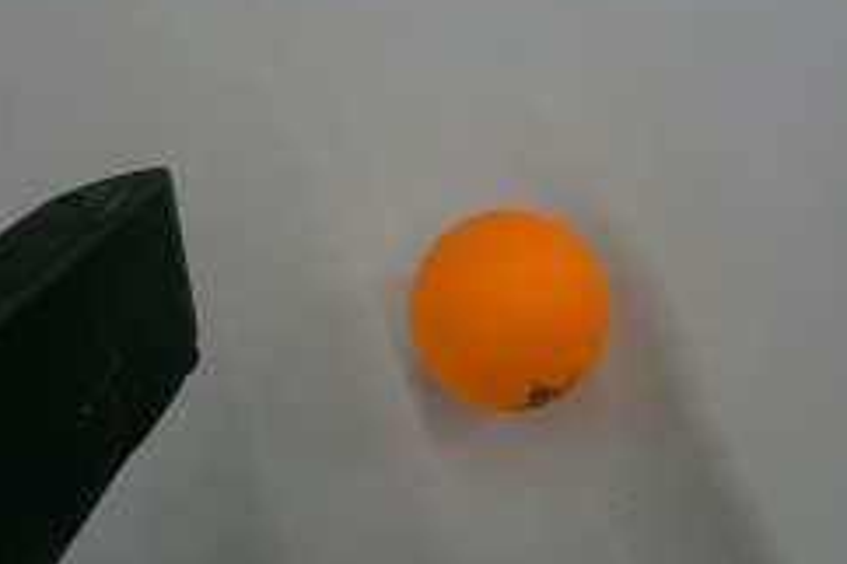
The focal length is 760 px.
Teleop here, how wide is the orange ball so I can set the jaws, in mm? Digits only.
39

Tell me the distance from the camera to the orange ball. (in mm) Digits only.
140

